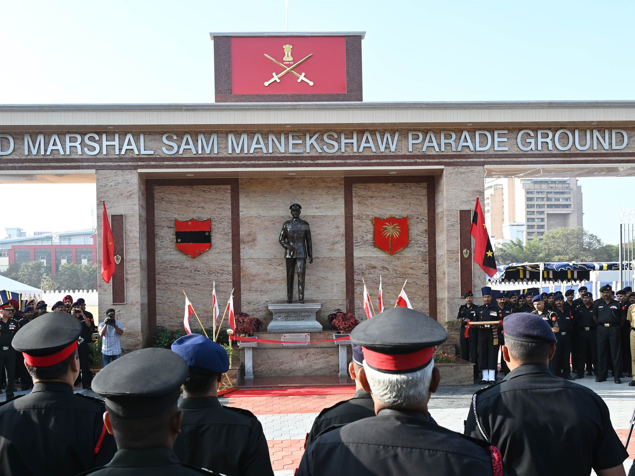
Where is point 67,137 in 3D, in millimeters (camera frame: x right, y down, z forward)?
(-5485, -2197, 13121)

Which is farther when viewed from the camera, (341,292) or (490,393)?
(341,292)

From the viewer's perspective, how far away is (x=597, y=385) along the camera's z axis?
36.7 ft

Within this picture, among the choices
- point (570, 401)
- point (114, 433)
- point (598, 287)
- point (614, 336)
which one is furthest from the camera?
point (598, 287)

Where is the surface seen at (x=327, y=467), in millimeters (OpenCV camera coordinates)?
(34, 761, 2008)

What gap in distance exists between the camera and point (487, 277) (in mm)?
15283

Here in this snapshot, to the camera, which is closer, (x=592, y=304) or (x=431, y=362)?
(x=431, y=362)

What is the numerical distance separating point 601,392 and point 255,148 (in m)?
8.27

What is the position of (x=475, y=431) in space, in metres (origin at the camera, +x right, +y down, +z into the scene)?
(0.77, 0.95, 2.99)

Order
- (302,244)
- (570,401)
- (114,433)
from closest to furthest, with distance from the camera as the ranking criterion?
(114,433), (570,401), (302,244)

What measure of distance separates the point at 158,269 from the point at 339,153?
16.5 ft

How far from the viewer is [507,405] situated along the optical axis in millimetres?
2960

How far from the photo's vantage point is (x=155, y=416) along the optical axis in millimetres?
1931

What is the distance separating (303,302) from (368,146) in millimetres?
3819

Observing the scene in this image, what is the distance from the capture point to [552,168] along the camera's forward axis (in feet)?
45.7

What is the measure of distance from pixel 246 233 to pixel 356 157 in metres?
3.20

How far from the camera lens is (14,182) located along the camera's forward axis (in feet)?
47.0

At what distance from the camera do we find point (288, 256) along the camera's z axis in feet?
45.2

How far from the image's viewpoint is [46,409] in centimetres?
273

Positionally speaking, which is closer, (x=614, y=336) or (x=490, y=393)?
(x=490, y=393)

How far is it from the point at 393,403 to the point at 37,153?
1293 cm

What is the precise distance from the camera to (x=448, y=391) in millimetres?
10648

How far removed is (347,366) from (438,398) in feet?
8.91
